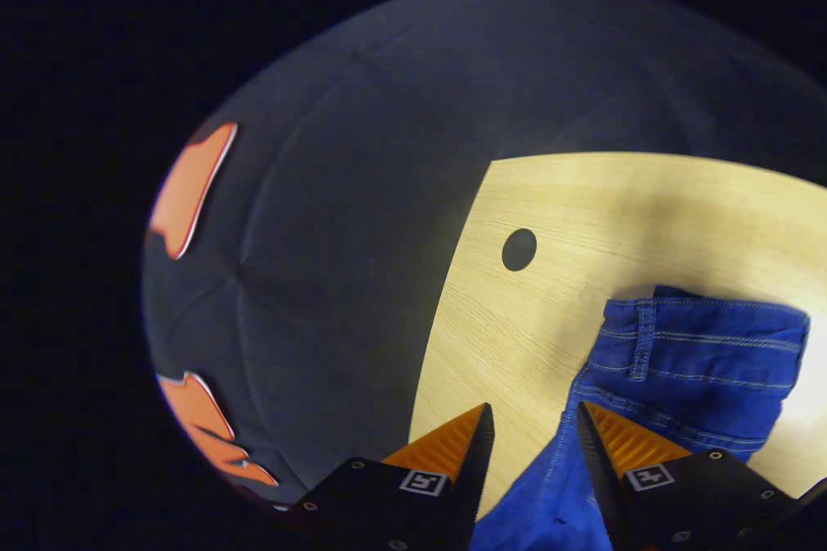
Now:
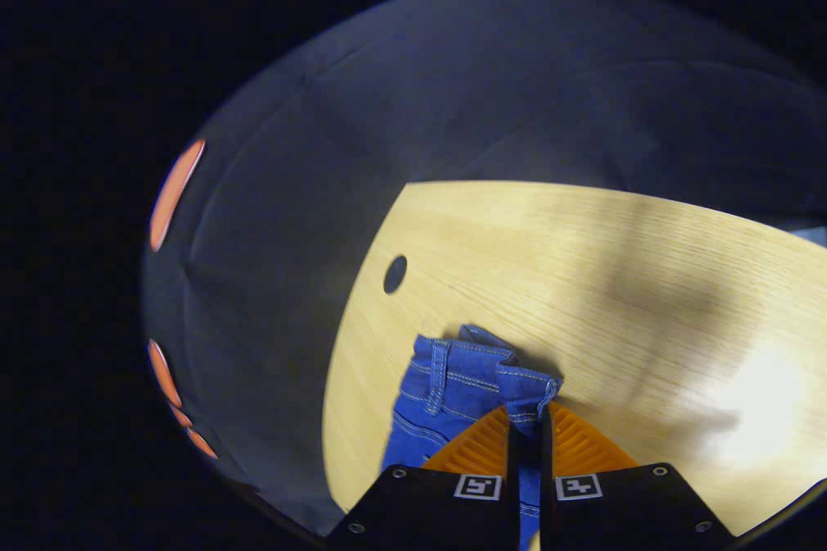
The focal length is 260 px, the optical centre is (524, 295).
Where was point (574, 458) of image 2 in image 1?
on the gripper
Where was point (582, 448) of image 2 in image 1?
on the gripper
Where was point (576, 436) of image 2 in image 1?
on the gripper
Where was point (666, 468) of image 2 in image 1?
on the gripper
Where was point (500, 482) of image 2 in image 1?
on the gripper
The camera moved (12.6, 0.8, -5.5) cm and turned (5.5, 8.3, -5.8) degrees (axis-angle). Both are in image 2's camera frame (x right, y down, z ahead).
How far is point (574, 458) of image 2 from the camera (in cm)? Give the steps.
Same point in image 1: it moves with the camera, so can't triangulate
Depth ≈ 8.6 cm
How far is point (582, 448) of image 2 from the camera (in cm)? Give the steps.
Same point in image 1: it moves with the camera, so can't triangulate
Depth ≈ 9.3 cm
